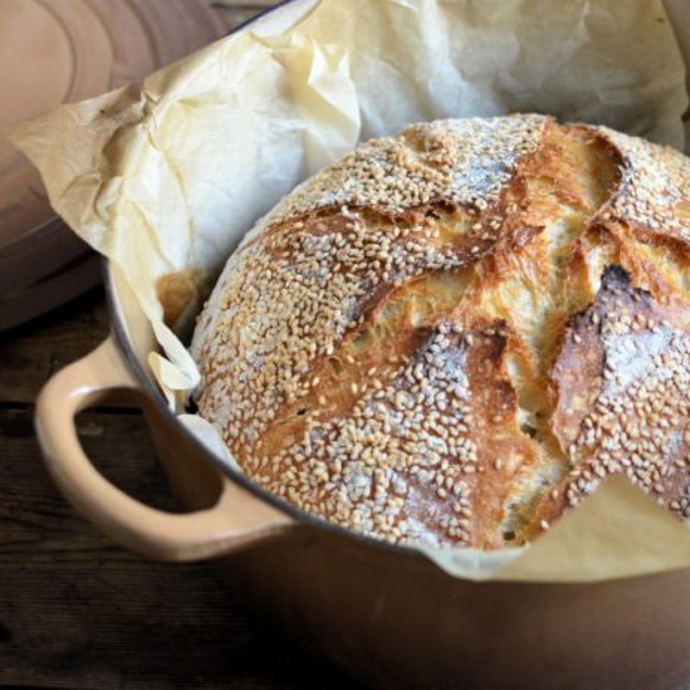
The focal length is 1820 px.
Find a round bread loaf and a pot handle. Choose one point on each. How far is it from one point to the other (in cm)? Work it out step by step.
Round bread loaf: at (510, 334), depth ≈ 57.2 cm
Pot handle: at (121, 507), depth ≈ 49.5 cm
Gap across the image ≈ 11.6 cm
Depth gap = 57.2 - 49.5 = 7.7 cm
Straight-line distance = sqrt(gap across the image^2 + depth gap^2) = sqrt(11.6^2 + 7.7^2) = 13.9 cm
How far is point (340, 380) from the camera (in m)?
0.575
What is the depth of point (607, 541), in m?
0.473
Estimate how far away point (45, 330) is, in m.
0.701
